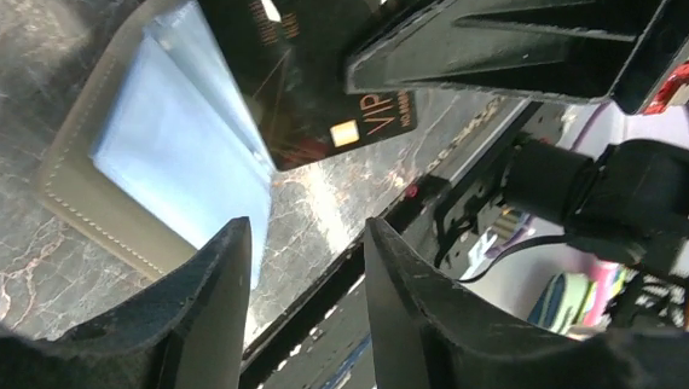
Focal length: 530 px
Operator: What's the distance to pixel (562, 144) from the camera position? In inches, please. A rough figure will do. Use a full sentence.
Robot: In camera coordinates, pixel (562, 144) has a depth of 22 in.
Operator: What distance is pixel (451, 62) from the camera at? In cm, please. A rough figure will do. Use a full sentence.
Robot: Along the camera's viewing axis, pixel (451, 62) is 16 cm out.
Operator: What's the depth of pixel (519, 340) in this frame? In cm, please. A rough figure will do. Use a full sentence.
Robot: Looking through the camera, pixel (519, 340) is about 7 cm away.
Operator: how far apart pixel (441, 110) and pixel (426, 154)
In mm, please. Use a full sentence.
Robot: Measured point to point, pixel (441, 110) and pixel (426, 154) are 32 mm apart.
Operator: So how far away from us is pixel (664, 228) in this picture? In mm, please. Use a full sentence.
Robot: Pixel (664, 228) has a depth from the camera of 350 mm.
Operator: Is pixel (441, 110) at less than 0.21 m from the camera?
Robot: no
